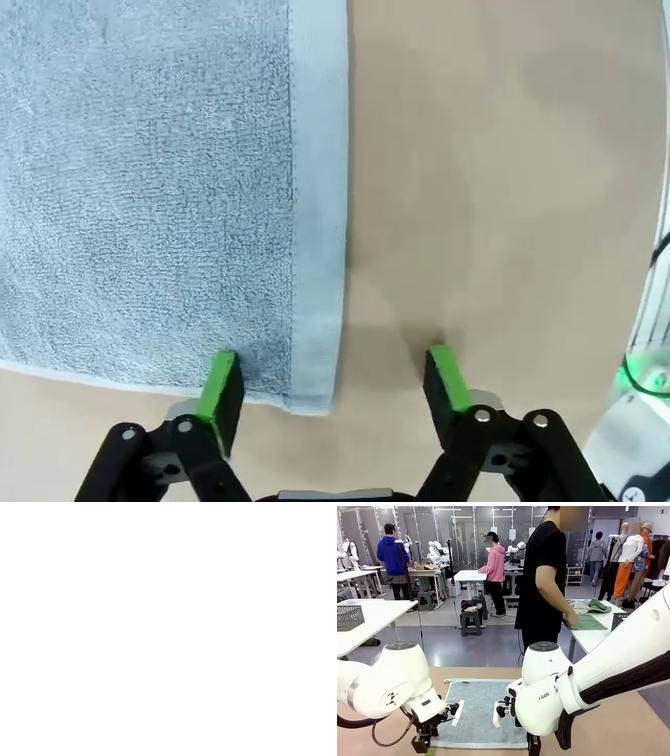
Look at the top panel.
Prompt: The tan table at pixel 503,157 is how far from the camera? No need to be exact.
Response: 12 cm.

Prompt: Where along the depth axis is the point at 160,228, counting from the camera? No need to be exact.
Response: 13 cm.

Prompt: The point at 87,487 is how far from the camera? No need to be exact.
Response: 7 cm.

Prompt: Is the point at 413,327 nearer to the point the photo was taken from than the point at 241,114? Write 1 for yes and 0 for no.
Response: 0

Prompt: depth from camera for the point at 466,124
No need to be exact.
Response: 12 cm.

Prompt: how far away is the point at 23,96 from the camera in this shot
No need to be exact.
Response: 11 cm.

